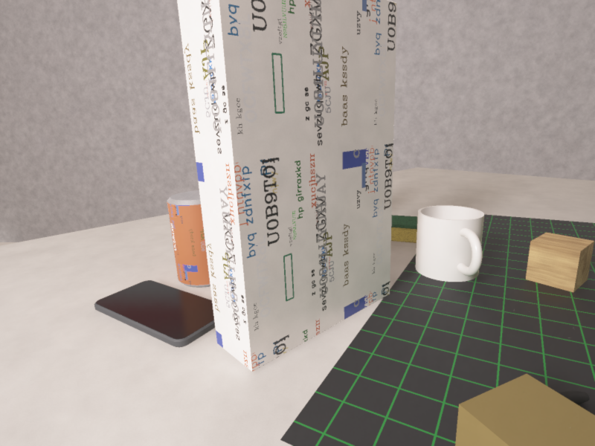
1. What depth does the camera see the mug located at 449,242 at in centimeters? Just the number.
42.5
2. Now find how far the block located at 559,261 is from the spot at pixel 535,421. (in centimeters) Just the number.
29.3
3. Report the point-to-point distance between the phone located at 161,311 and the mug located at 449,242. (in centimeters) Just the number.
32.8
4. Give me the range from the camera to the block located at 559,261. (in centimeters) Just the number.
40.2
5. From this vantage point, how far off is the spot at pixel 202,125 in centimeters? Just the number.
27.0
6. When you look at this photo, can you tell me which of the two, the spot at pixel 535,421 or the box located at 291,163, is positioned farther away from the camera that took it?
box located at 291,163
